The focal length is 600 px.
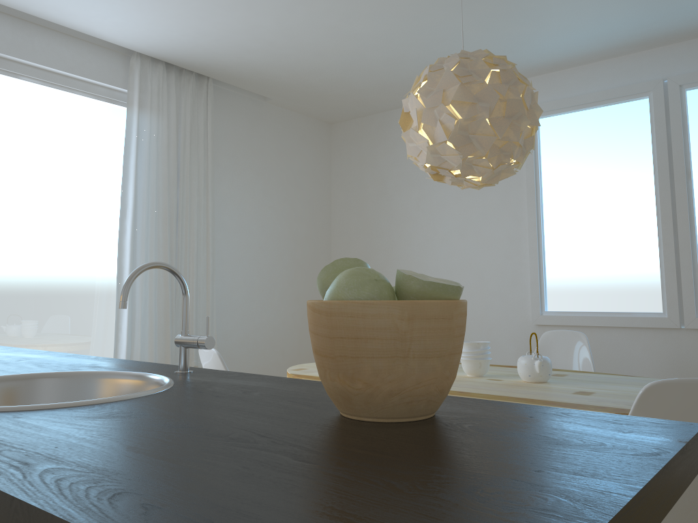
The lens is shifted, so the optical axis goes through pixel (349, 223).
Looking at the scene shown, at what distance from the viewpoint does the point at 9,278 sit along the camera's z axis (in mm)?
3423

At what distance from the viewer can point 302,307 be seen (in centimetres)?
515

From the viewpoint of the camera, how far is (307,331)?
5.18 metres

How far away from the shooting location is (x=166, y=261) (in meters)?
4.00

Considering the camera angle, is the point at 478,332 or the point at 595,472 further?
the point at 478,332

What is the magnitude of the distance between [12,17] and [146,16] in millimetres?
762

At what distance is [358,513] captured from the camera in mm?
409

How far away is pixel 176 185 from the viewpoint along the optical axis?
413cm

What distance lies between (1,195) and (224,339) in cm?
180

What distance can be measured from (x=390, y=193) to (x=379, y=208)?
0.56ft

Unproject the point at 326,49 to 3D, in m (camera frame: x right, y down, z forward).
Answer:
(-0.15, -1.14, 3.94)

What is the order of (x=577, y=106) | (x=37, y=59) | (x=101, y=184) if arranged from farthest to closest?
(x=577, y=106)
(x=101, y=184)
(x=37, y=59)

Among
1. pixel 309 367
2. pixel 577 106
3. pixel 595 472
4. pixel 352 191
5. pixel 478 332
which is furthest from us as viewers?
pixel 352 191

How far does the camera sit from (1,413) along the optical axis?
766 millimetres

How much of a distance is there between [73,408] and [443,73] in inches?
84.8

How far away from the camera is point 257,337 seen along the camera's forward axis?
472 cm

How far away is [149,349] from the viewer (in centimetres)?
385

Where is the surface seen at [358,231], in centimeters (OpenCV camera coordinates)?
(9, 7, 533)

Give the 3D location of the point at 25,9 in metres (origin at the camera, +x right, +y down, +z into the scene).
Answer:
(-1.81, -1.20, 3.38)

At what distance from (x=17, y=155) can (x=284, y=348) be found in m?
2.46

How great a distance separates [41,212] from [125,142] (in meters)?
0.68

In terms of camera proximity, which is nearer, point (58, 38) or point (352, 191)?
point (58, 38)

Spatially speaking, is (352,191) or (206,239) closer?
(206,239)
